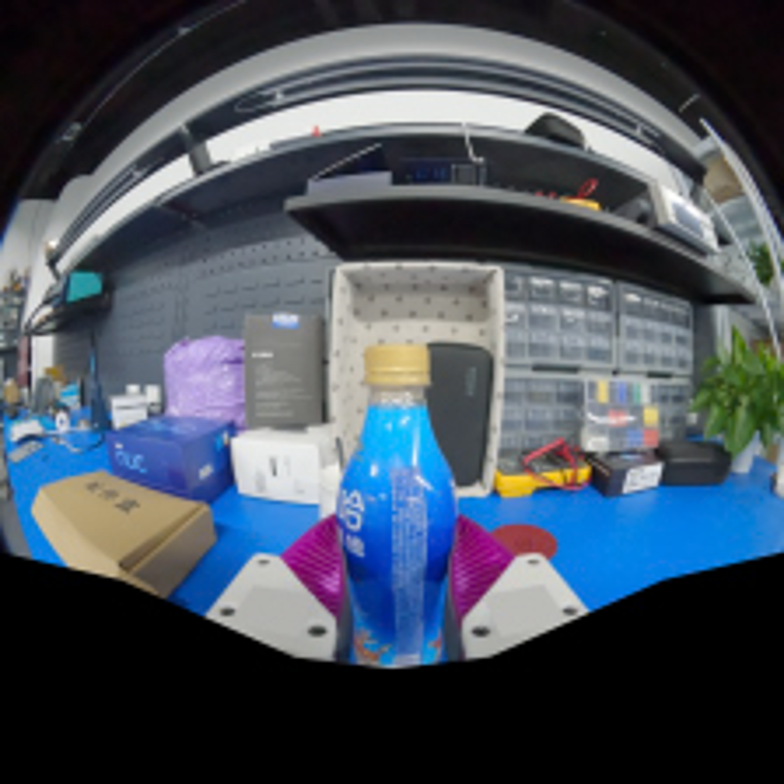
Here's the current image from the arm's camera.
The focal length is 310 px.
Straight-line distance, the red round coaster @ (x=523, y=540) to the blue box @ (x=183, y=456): 44 cm.
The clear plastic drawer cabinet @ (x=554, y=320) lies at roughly 50 cm from the camera.
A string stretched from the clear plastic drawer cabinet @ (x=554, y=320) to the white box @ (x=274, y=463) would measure 53 cm.
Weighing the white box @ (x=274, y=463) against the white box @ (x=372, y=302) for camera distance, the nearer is the white box @ (x=274, y=463).
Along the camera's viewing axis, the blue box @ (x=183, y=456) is 32 cm out.
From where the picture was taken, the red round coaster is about 31 cm away.
